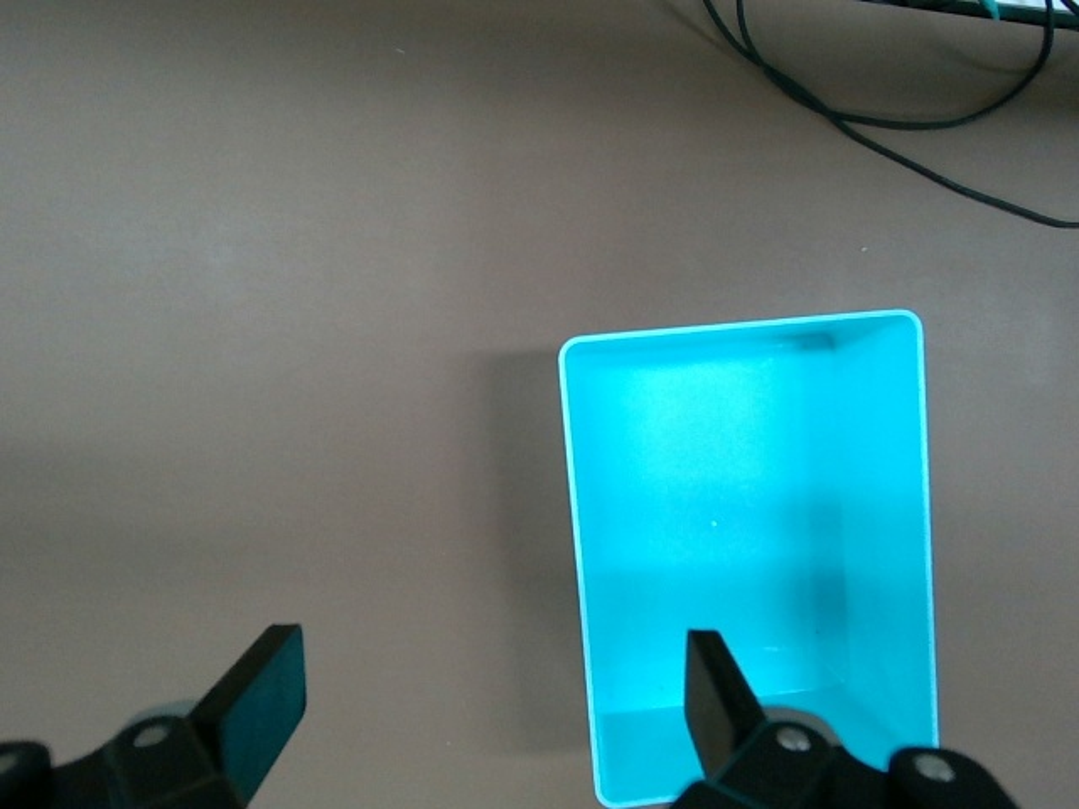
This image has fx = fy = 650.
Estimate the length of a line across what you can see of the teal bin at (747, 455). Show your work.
Actual size ≈ 25.2 cm
Opposite edges: (578, 573), (929, 544)
Size in the image = √((929 - 578)² + (573 - 544)²) = 352 px
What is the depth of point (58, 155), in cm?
48.4
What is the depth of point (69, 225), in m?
0.49
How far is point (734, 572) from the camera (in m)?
0.53
